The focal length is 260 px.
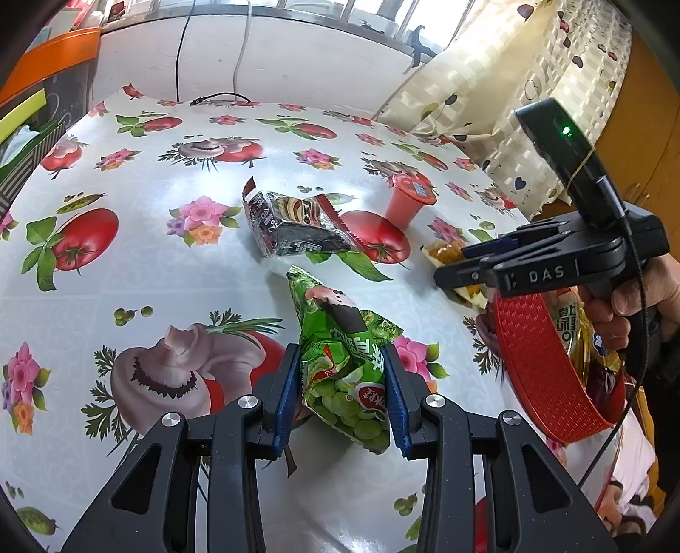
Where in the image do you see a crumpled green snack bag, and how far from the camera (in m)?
[344,374], 0.098 m

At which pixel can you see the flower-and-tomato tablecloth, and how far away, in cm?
(149, 277), 12.9 cm

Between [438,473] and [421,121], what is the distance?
2.273 feet

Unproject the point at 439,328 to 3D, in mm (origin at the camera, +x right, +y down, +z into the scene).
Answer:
(73, 31, 176)

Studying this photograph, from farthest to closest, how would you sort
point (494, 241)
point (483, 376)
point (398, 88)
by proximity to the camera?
point (398, 88), point (494, 241), point (483, 376)

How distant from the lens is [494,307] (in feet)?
0.684

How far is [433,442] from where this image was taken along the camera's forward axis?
64mm

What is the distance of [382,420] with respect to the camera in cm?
9.9

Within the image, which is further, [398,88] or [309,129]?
[398,88]

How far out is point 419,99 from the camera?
1.580ft

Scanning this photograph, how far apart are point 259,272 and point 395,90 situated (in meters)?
0.604

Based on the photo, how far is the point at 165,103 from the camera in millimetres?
314

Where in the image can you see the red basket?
[540, 362]

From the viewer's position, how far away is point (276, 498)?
0.278 feet

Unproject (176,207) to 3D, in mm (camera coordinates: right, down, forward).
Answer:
(-126, -61, 170)

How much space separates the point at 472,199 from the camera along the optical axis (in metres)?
0.385

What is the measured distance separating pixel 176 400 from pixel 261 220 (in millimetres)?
110

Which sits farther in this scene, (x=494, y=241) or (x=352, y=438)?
(x=494, y=241)

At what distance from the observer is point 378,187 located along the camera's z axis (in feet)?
0.929

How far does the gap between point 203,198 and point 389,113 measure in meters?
0.532

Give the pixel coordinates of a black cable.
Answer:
[201, 100]
